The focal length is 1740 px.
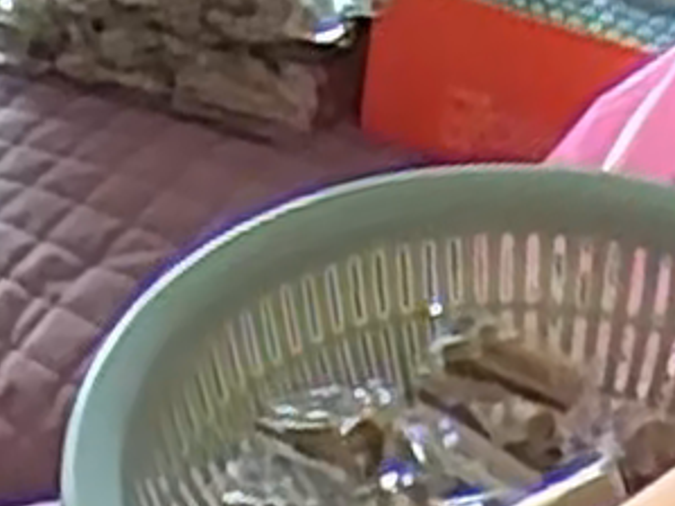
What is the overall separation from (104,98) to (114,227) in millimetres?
106

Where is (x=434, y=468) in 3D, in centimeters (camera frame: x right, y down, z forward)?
(3.2, 7.1, 58.2)

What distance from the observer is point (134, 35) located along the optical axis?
0.874 metres

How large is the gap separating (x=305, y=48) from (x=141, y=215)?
0.113 metres

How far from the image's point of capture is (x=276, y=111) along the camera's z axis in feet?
2.847

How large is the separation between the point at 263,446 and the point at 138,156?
0.904 ft

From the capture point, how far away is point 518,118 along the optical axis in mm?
855

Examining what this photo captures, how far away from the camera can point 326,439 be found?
2.006 ft

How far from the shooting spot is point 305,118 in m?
0.868

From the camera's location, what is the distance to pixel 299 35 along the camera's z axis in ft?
2.744

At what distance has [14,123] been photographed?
2.918 ft

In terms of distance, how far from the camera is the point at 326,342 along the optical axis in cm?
65.6

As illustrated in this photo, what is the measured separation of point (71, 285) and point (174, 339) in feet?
0.679

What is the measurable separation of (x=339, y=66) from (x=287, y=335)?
234 mm

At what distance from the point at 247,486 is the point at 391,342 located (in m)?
0.088

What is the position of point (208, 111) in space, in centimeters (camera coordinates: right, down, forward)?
(-6.6, -7.2, 88.3)

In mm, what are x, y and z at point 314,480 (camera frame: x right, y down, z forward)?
(-8, 77, 599)

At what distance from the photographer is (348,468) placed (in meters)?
0.599
